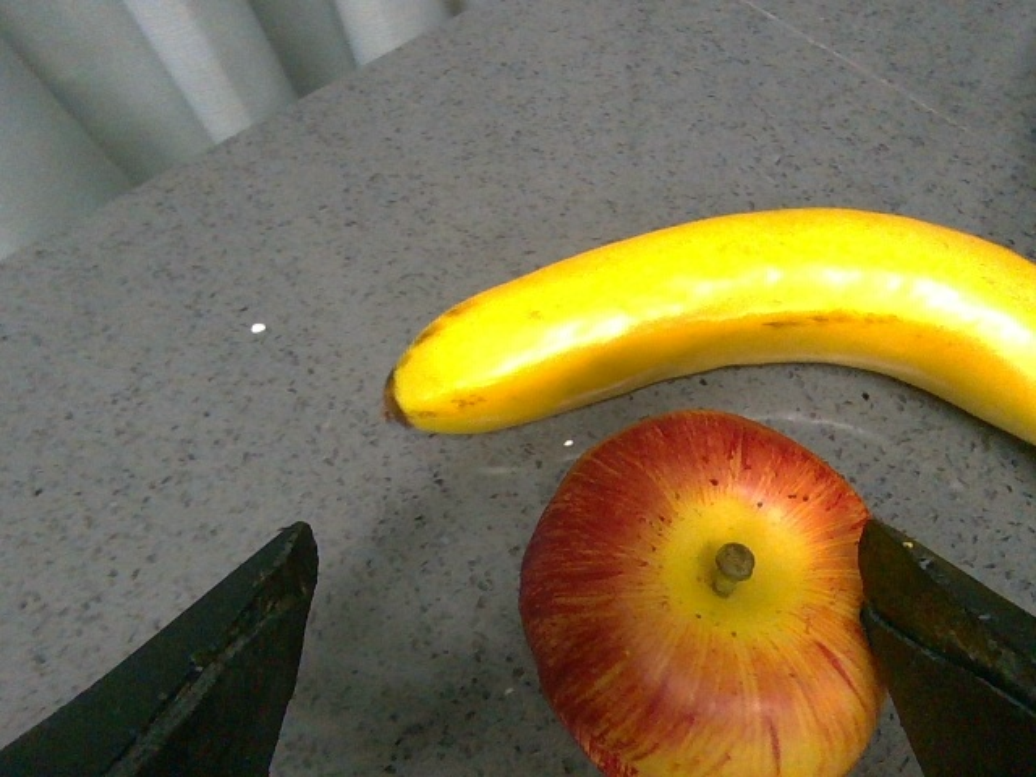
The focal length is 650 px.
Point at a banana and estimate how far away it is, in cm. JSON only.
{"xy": [923, 303], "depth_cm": 15.8}
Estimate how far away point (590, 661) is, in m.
0.10
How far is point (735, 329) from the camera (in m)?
0.17
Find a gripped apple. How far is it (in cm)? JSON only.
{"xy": [692, 591], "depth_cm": 9.9}
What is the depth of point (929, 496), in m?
0.17
